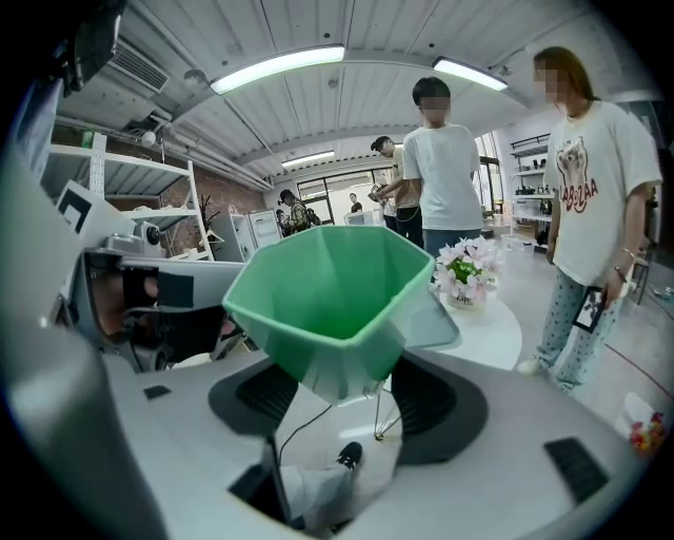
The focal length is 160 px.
Input: How much distance lies between the surface at (x=368, y=157) and the surface at (x=240, y=350), point to point? Tell me briefly.
Output: Roughly 5.61 metres in a straight line.
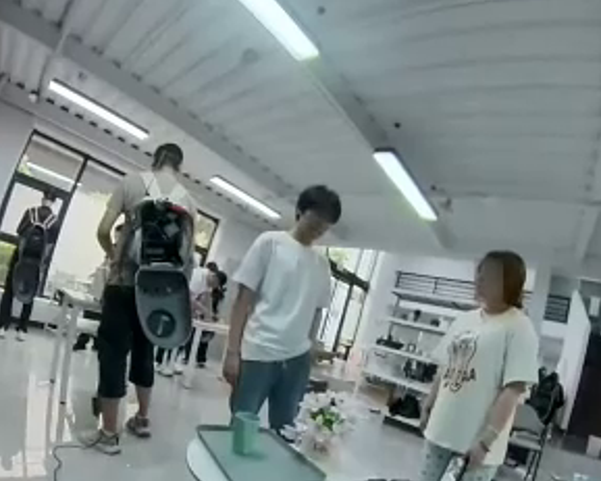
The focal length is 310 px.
Input: How much distance lies between the surface at (x=152, y=404) and the surface at (x=340, y=157), point to point? Tell me briefly.
Output: Roughly 3.10 metres in a straight line.
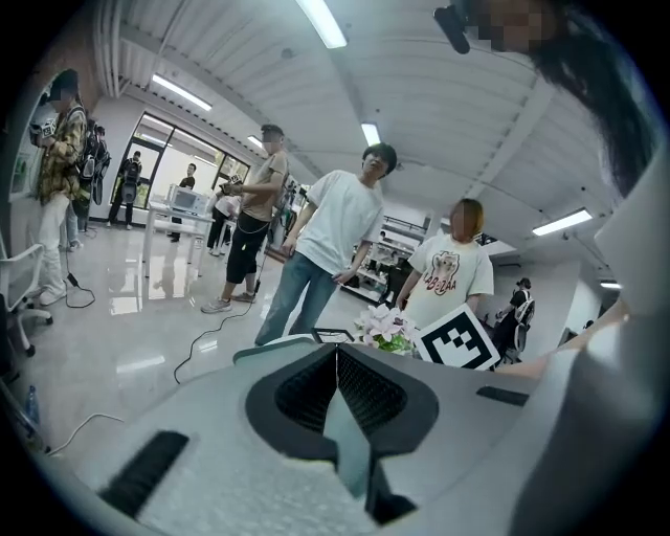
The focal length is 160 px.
Input: How much distance lies between the surface at (x=330, y=414) and the surface at (x=335, y=187), point to point? Tell me briefly.
Output: Roughly 0.99 metres in a straight line.
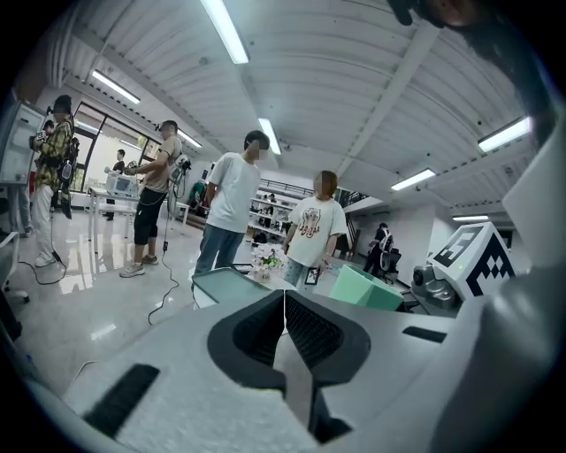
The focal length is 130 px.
Input: How much distance lies between the surface at (x=294, y=299) and the surface at (x=324, y=129), point to point? Tell me briefly.
Output: Roughly 2.94 metres in a straight line.
